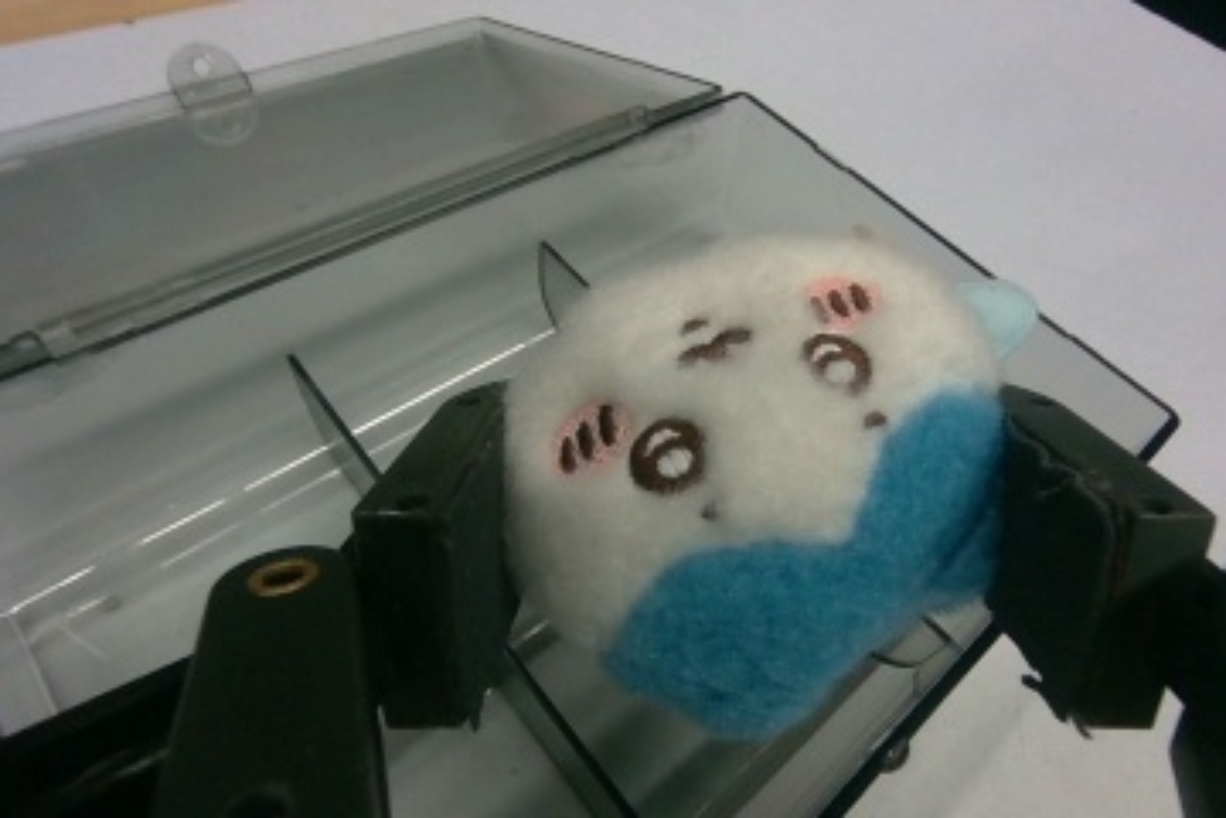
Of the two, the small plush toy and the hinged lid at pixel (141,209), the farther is the hinged lid.
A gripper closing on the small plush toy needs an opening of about 5.5 centimetres.
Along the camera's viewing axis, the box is 15.9 centimetres out.
